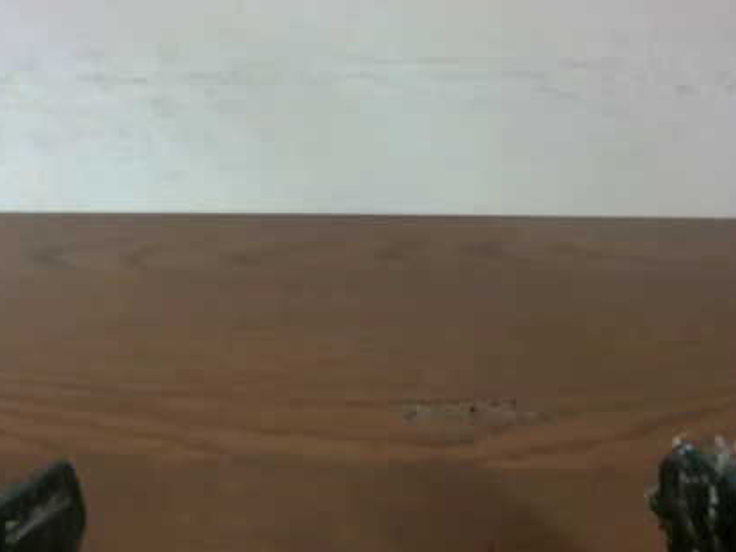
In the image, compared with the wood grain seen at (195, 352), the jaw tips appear lower.
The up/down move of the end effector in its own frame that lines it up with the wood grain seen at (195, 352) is 13 centimetres down.
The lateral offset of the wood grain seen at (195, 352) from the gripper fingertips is 11 centimetres to the left.
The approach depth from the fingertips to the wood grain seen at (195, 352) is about 28 centimetres.
